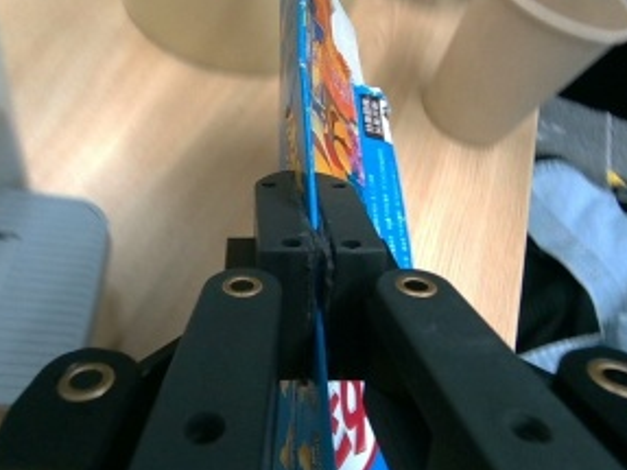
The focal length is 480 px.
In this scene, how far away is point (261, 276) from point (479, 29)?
0.686 feet

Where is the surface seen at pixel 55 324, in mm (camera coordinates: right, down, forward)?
(-74, 26, 130)

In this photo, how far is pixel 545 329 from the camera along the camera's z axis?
32.0cm

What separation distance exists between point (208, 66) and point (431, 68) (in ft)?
0.48

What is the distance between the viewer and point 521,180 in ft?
0.92

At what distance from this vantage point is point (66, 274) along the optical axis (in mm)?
138

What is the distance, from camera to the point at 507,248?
24.8 cm

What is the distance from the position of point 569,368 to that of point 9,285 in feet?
0.46

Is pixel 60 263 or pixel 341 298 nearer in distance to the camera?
pixel 341 298

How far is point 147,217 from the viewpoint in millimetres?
191

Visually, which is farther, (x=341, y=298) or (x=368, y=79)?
(x=368, y=79)

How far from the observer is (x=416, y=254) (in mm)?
226

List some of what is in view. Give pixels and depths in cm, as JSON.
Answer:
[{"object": "ribbed grey pedal", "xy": [9, 291], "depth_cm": 13.0}]

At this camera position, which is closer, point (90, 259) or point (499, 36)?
point (90, 259)

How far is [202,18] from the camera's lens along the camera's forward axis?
0.23 meters

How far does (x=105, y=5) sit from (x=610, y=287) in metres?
0.35

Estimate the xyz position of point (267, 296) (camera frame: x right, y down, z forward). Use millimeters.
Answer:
(-7, 10, 76)

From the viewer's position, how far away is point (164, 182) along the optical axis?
0.20 meters
